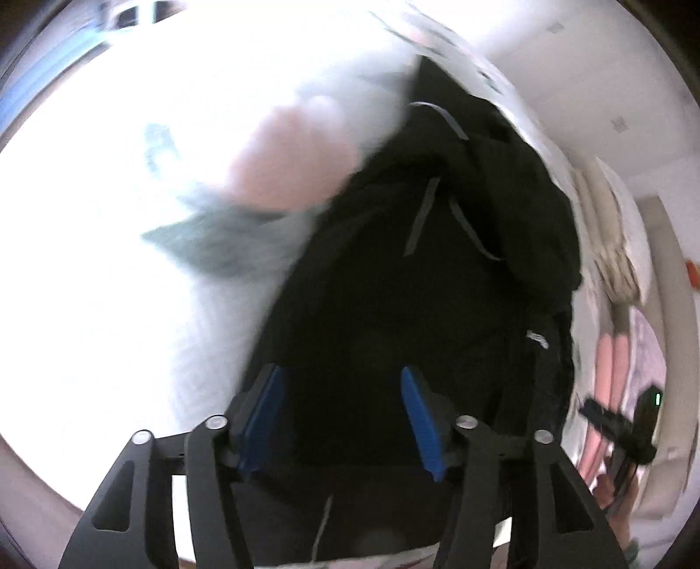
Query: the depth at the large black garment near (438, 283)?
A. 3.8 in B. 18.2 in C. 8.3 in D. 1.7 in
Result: C. 8.3 in
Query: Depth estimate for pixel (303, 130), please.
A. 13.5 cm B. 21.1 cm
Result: B. 21.1 cm
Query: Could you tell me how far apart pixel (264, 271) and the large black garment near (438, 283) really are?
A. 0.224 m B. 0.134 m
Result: B. 0.134 m
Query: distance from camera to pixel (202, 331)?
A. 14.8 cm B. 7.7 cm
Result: A. 14.8 cm
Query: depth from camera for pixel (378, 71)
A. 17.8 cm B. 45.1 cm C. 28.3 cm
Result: C. 28.3 cm
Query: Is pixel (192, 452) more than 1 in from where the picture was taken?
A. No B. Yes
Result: B. Yes
